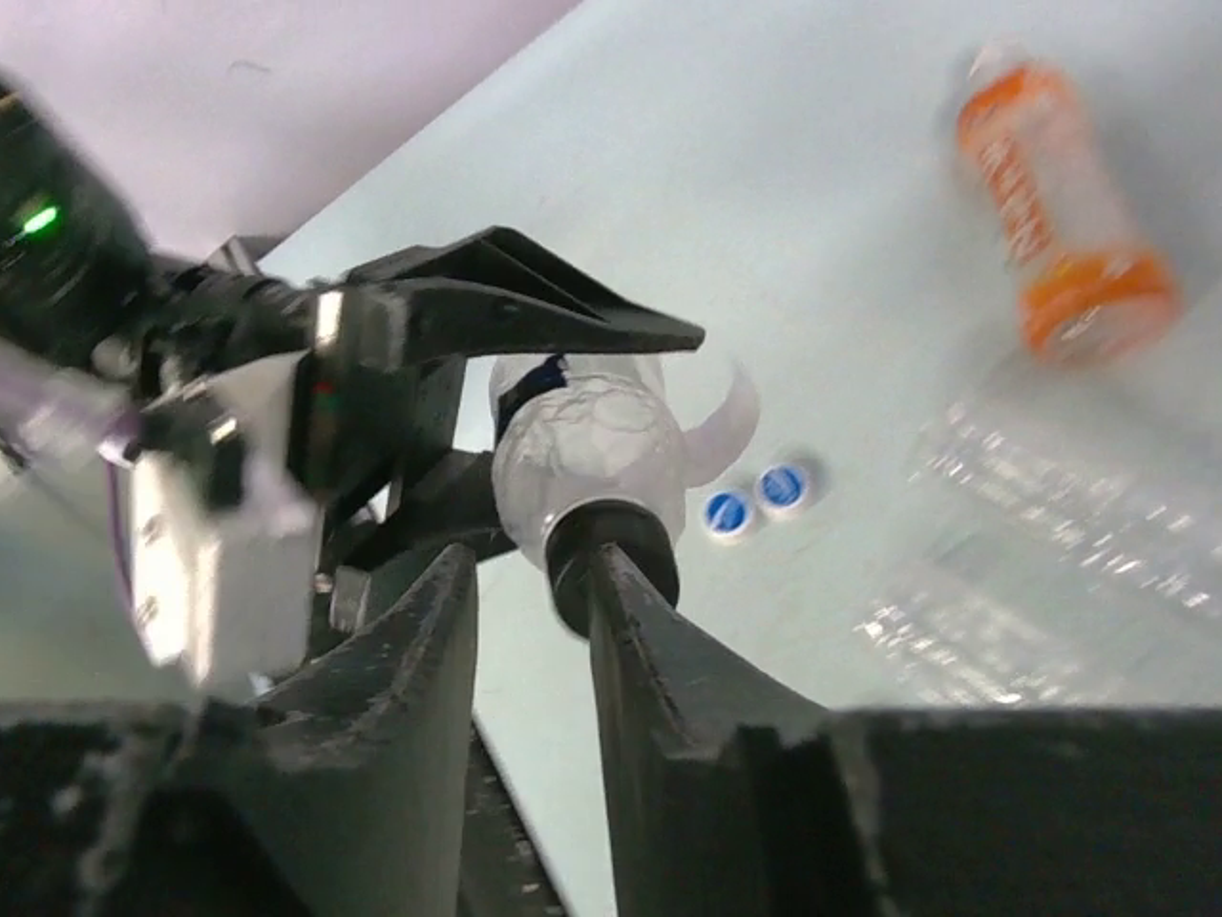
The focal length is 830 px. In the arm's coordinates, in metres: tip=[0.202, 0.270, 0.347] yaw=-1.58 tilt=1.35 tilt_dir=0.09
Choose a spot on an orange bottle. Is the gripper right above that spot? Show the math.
Orange bottle: pixel (1096, 277)
Where the gripper would land: (803, 750)
Offset right in the image ≈ 0.179 m
Offset up in the image ≈ 0.205 m
Image right, in the arm's axes = (cos(yaw), sin(yaw)) = (cos(-1.58), sin(-1.58)) = (-0.009, -1.000)
Image up, in the arm's axes = (-sin(yaw), cos(yaw)) = (1.000, -0.009)
Move = offset right × image right + offset up × image up = 0.179 × (-0.009, -1.000) + 0.205 × (1.000, -0.009) = (0.203, -0.181) m
New position = tip + move = (0.202, 0.270) + (0.203, -0.181) = (0.405, 0.089) m
Length of the move = √(0.203² + (-0.181)²) = 0.272 m
Lined up (within 0.02 m)? 0.272 ≥ 0.02, so no
